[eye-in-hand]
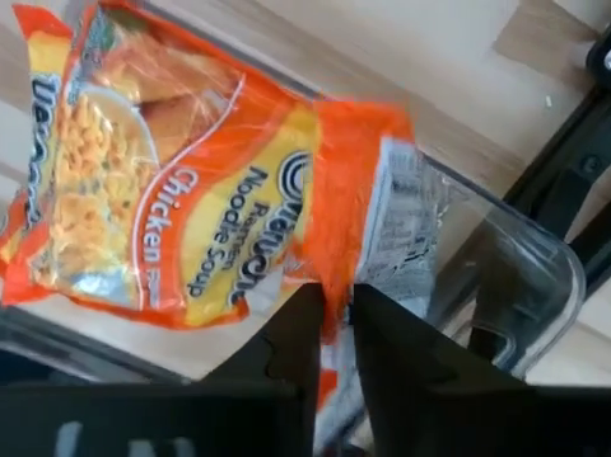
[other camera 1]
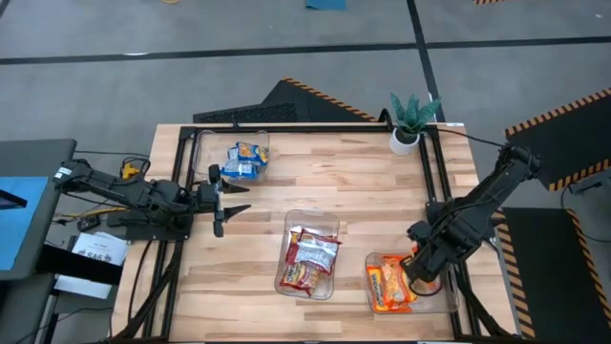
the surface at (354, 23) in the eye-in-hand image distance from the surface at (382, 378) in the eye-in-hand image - 15.8 cm
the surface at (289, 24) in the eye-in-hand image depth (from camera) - 18.5 cm
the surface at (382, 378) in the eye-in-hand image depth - 7.8 cm
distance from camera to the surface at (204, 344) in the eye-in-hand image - 26.5 cm
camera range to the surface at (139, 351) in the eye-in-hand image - 27.7 cm
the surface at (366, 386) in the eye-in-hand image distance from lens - 9.2 cm
